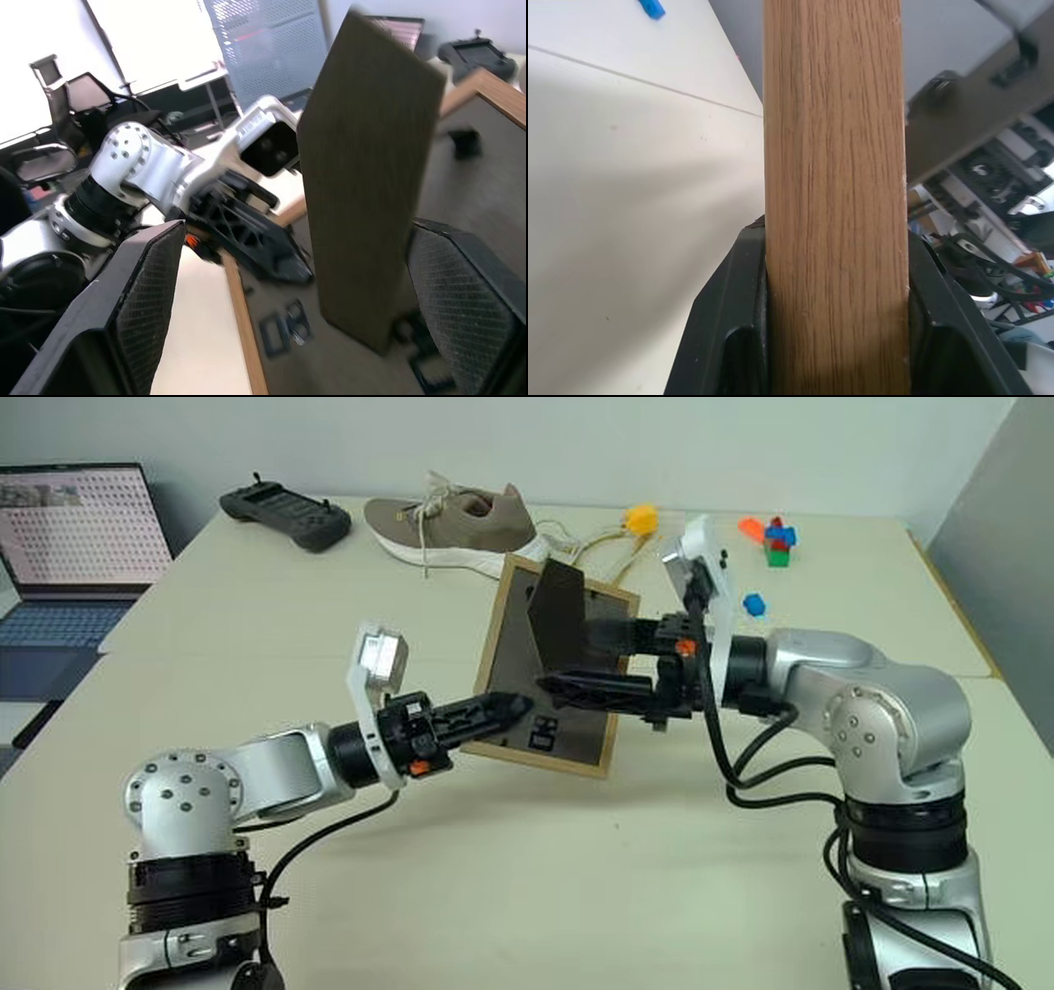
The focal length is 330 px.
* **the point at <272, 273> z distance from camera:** 7 inches.
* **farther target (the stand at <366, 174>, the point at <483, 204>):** The point at <483, 204>.
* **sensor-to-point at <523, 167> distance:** 6 inches.
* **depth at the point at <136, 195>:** 11 inches.
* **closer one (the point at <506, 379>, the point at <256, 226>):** The point at <506, 379>.
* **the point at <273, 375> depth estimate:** 6 inches.
